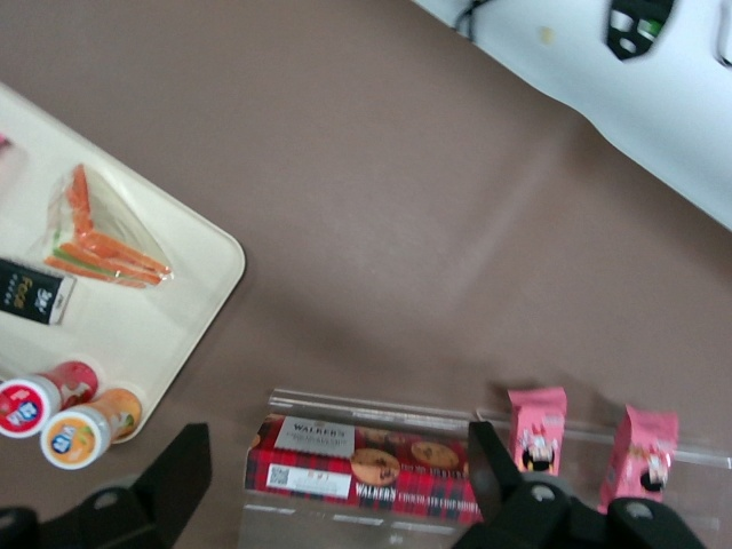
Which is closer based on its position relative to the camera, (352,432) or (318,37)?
(352,432)

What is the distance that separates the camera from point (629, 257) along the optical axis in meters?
0.508

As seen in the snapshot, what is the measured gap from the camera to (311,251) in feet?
1.617

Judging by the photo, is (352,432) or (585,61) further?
(585,61)

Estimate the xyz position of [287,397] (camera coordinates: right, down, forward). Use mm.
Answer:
(-94, 138, 495)

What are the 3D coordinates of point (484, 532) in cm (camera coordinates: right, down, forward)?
(2.0, 4.5, 7.7)

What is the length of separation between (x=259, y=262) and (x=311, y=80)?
0.210 m

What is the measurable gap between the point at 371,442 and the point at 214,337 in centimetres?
20.7

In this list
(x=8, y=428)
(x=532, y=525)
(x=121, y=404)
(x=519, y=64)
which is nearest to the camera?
(x=532, y=525)

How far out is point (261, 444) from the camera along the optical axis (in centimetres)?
39.5

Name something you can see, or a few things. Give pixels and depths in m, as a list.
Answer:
- tray [170, 304]: 0.486 m
- red biscuit box [366, 468]: 0.388 m

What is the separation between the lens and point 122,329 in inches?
19.11

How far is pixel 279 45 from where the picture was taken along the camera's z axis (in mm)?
485

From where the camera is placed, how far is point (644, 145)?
50.5 centimetres

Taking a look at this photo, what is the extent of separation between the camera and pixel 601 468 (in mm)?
511

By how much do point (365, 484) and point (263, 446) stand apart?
97 millimetres

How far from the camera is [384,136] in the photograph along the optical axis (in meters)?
0.493

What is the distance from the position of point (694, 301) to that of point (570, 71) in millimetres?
305
